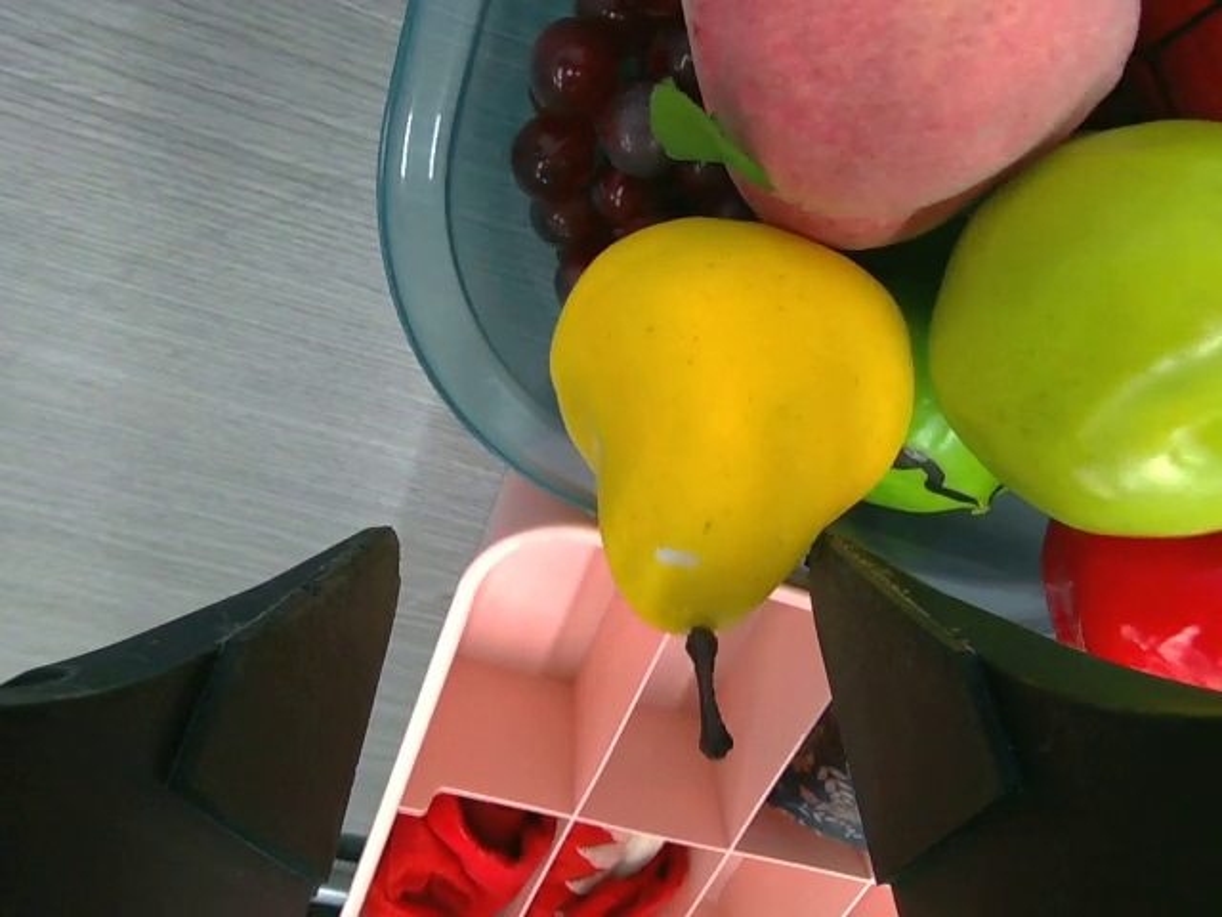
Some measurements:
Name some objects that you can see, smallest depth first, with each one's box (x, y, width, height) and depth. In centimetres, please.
green apple: [930, 120, 292, 417], 11.7 cm
yellow pear: [550, 218, 365, 453], 12.7 cm
red fruit: [1043, 522, 179, 168], 15.5 cm
red fruit: [529, 17, 90, 100], 16.1 cm
red fruit: [643, 23, 56, 76], 16.5 cm
red fruit: [598, 80, 74, 98], 16.5 cm
clear blue plastic bowl: [378, 0, 670, 630], 17.2 cm
red fruit: [510, 113, 86, 88], 17.4 cm
red grape bunch: [510, 0, 242, 304], 17.7 cm
red fruit: [590, 168, 67, 59], 18.1 cm
green apple: [848, 218, 153, 296], 18.8 cm
red fruit: [531, 193, 76, 53], 19.0 cm
red fruit: [554, 243, 51, 63], 19.6 cm
red fabric item: [365, 795, 191, 122], 25.7 cm
pink plastic organizer box: [344, 476, 551, 441], 29.9 cm

